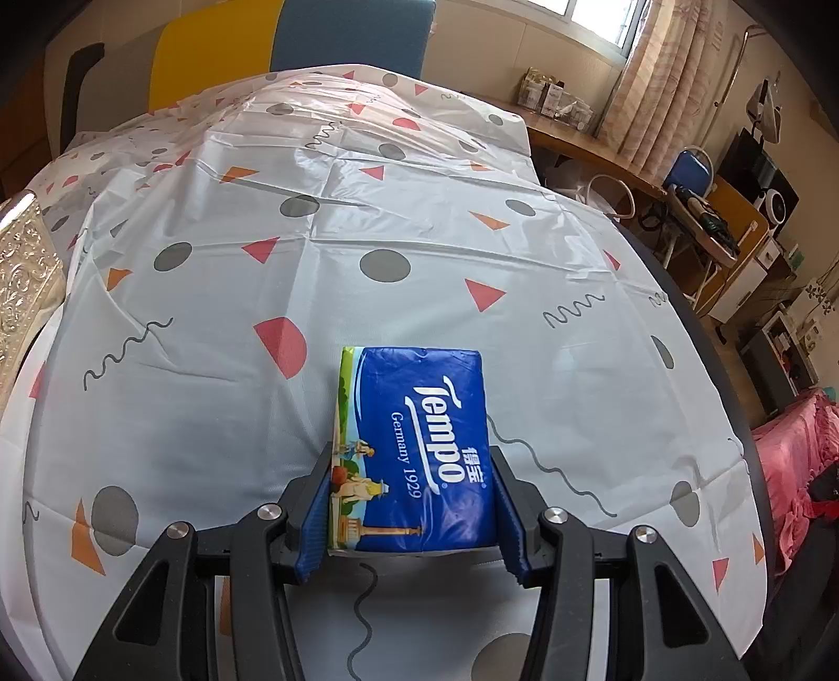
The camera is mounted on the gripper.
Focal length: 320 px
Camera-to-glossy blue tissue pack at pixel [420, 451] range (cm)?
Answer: 9.7 centimetres
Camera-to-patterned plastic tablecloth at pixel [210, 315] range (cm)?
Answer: 14.7 centimetres
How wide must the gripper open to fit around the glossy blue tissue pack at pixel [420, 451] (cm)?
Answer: 5.0 centimetres
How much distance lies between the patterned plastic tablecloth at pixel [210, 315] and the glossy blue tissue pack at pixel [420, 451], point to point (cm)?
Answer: 13.2 centimetres
